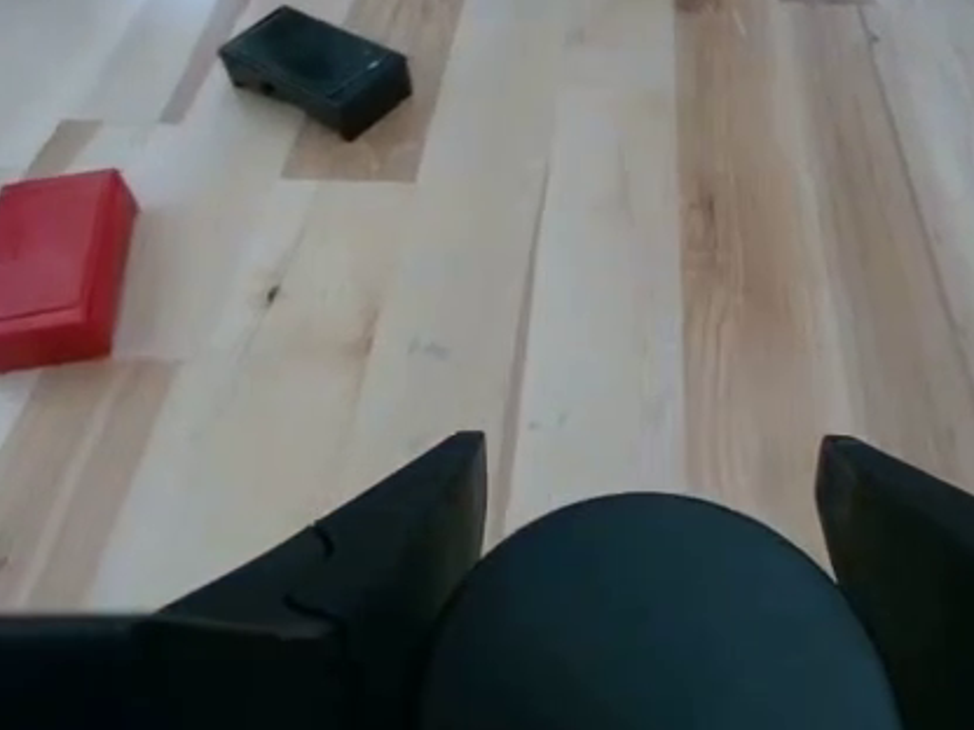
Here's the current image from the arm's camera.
### Still short of the red block at (45, 267) after the jaws advance 5 centimetres straight ahead?
Yes

### How much do the fingers need to go left or right to get in line with the green cylinder?
Left: 0.4 centimetres

### distance gripper fingertips→the black block at (317, 69)?
About 21.7 centimetres

### Which way should you move, and how far in each direction, so you point directly at the red block at (45, 267)?
Left: 16.1 centimetres, up: 0.1 centimetres

### Work out how far the green cylinder is from the camera's viewpoint.
About 7.3 centimetres

